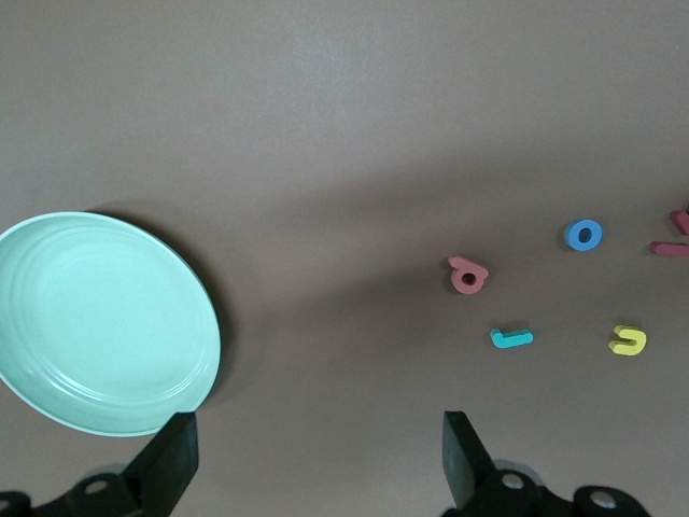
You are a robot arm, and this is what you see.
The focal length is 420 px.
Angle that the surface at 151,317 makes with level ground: 2 deg
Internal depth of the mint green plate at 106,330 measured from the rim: 2.2 centimetres
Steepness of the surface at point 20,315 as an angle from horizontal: 24 deg
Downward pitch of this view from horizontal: 73 deg
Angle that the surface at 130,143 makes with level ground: 0 deg
